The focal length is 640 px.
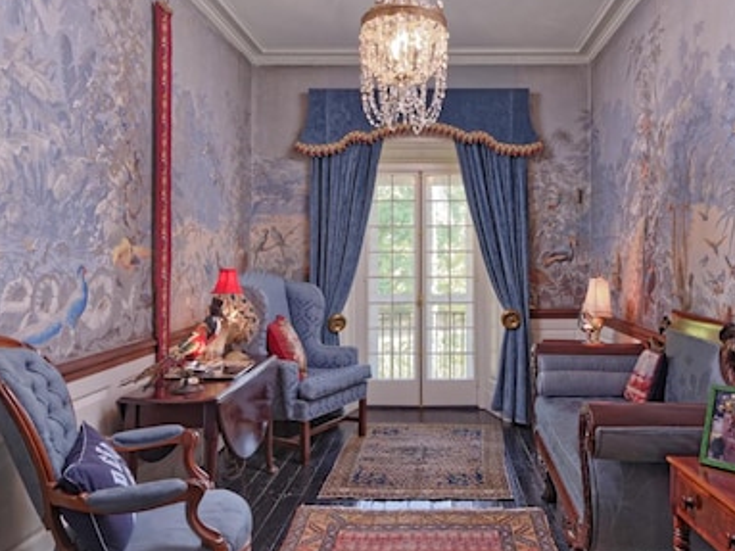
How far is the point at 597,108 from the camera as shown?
17.7 ft

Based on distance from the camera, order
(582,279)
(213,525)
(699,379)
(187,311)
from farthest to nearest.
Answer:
(582,279) → (187,311) → (699,379) → (213,525)

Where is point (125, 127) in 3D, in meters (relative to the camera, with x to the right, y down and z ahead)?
(-1.28, -0.79, 3.56)

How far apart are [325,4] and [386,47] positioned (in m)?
1.66

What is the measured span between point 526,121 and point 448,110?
0.71 m

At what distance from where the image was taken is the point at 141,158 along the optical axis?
3.74m

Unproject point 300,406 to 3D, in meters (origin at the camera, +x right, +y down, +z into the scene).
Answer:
(-0.45, 0.90, 4.55)

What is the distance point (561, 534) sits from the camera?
3265 mm

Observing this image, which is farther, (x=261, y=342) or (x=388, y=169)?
(x=388, y=169)

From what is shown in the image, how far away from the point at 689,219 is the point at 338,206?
3.18 metres

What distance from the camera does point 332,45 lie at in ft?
18.4

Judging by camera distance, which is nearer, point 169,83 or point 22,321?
point 22,321

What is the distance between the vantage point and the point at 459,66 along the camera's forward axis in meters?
5.75

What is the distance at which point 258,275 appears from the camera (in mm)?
5292

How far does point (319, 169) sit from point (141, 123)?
2305 millimetres

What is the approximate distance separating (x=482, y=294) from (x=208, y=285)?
2540 mm

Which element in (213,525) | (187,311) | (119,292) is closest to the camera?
(213,525)

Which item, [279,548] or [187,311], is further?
[187,311]

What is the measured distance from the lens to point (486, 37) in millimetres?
5284

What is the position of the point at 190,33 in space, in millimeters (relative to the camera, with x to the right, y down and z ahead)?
(-1202, -1665, 4512)

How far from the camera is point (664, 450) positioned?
2.30m

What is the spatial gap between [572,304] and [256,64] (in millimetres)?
3602

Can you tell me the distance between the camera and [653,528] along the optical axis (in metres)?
2.42
